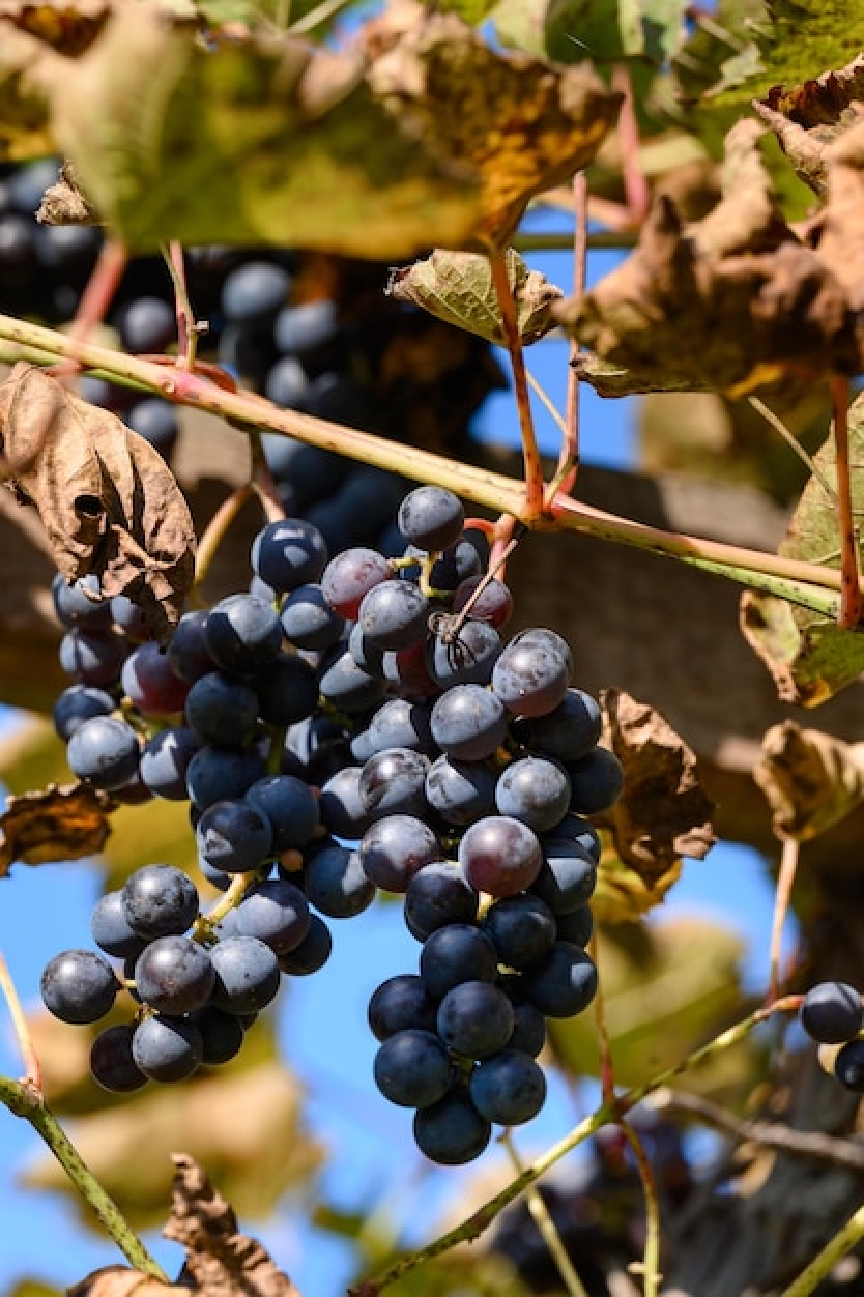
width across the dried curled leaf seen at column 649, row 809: 0.023 metres
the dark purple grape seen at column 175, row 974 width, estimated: 0.015 metres
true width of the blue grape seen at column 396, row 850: 0.015 metres
